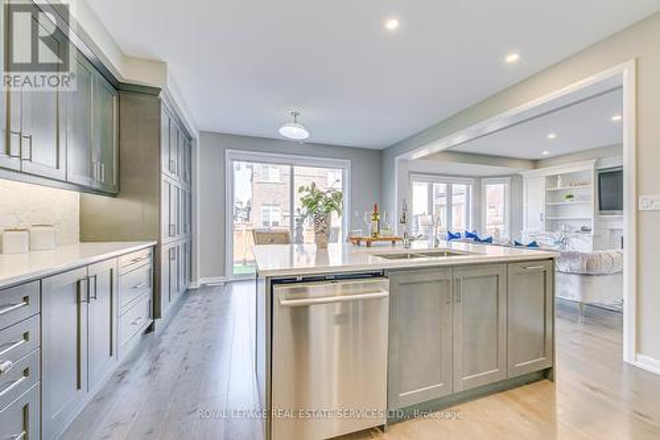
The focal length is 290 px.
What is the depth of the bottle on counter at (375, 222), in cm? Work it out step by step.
Edges: (375, 203), (375, 237)
Physical size ≈ 31.9 cm
Size in pixels = 237 − 203 = 34 px
Distance from the camera = focal length × physical size / size in pixels = 290 × 31.9 / 34 = 272.1 cm
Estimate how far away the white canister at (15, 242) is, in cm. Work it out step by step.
Edges: (1, 241), (29, 241)
Physical size ≈ 17.4 cm
Size in pixels = 29 − 1 = 28 px
Distance from the camera = focal length × physical size / size in pixels = 290 × 17.4 / 28 = 180.2 cm
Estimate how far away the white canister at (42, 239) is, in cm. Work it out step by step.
Edges: (29, 237), (56, 237)
Physical size ≈ 18.3 cm
Size in pixels = 56 − 29 = 27 px
Distance from the camera = focal length × physical size / size in pixels = 290 × 18.3 / 27 = 196.6 cm
